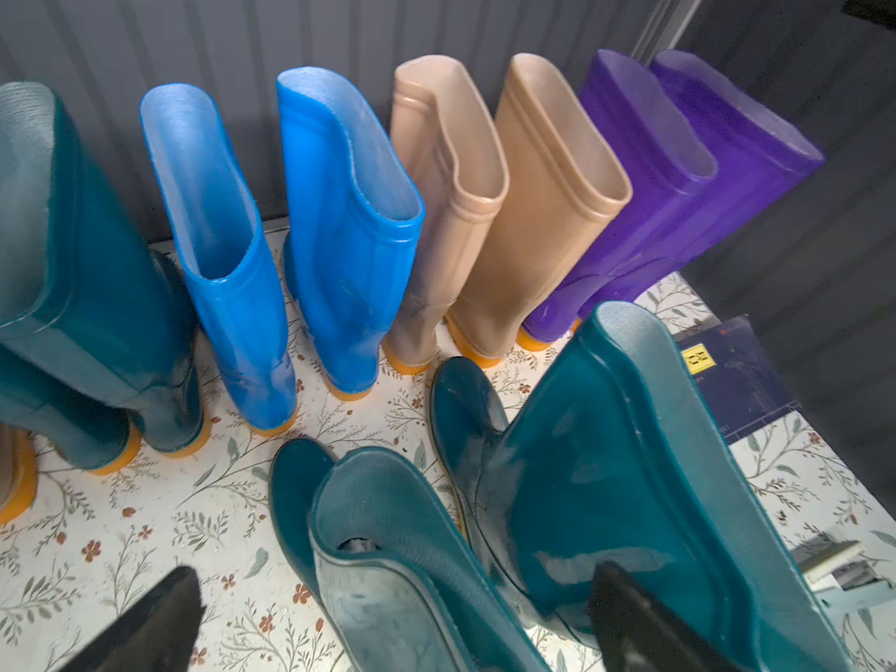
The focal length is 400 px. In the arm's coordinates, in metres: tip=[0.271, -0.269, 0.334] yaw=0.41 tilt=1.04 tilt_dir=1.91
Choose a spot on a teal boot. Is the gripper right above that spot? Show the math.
Teal boot: at (65, 288)
Going straight down, the gripper lands at: (350, 615)
Error right in the picture ≈ -0.152 m
Error up in the picture ≈ 0.121 m
Picture right, in the arm's axes = (cos(yaw), sin(yaw)) = (cos(0.41), sin(0.41)) = (0.917, 0.399)
Picture up, in the arm's axes = (-sin(yaw), cos(yaw)) = (-0.399, 0.917)
Move = error right · picture right + error up · picture up = -0.152 · (0.917, 0.399) + 0.121 · (-0.399, 0.917) = (-0.188, 0.050) m
Target = tip + move = (0.271, -0.269) + (-0.188, 0.050) = (0.083, -0.219) m
Length of the move = √((-0.188)² + 0.050²) = 0.195 m
Lined up (within 0.02 m)? 0.195 ≥ 0.02, so no
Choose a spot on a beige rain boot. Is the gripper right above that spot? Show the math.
Beige rain boot: at (446, 140)
Going straight down, the gripper lands at: (350, 615)
Error right in the picture ≈ 0.041 m
Error up in the picture ≈ 0.253 m
Picture right, in the arm's axes = (cos(yaw), sin(yaw)) = (cos(0.41), sin(0.41)) = (0.917, 0.399)
Picture up, in the arm's axes = (-sin(yaw), cos(yaw)) = (-0.399, 0.917)
Move = error right · picture right + error up · picture up = 0.041 · (0.917, 0.399) + 0.253 · (-0.399, 0.917) = (-0.063, 0.248) m
Target = tip + move = (0.271, -0.269) + (-0.063, 0.248) = (0.208, -0.021) m
Length of the move = √((-0.063)² + 0.248²) = 0.256 m
Lined up (within 0.02 m)? 0.256 ≥ 0.02, so no
